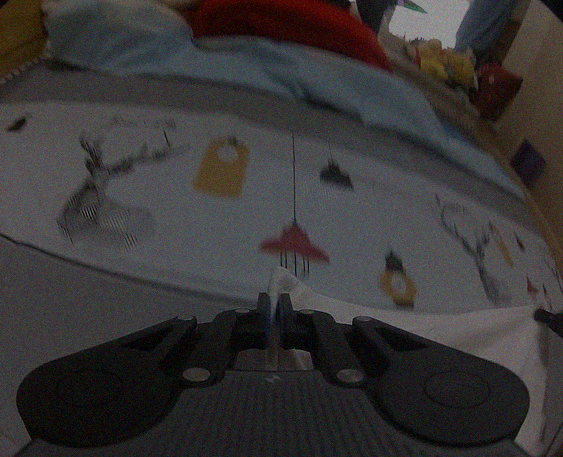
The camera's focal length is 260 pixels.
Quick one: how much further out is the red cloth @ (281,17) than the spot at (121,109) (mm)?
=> Roughly 89 mm farther from the camera.
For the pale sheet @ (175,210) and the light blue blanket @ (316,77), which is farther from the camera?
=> The light blue blanket is farther.
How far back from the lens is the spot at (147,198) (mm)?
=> The camera is 273 mm from the spot at (147,198).
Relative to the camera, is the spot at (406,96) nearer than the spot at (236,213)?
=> No
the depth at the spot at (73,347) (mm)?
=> 158 mm, roughly.
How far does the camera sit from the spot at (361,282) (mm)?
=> Approximately 279 mm.
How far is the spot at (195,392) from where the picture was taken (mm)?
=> 53 mm, roughly.
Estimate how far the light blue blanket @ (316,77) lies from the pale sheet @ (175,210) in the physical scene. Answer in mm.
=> Just about 470 mm.
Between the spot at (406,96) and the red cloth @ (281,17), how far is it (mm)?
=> Somewhere around 369 mm.
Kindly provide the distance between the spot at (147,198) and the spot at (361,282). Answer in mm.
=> Approximately 260 mm.
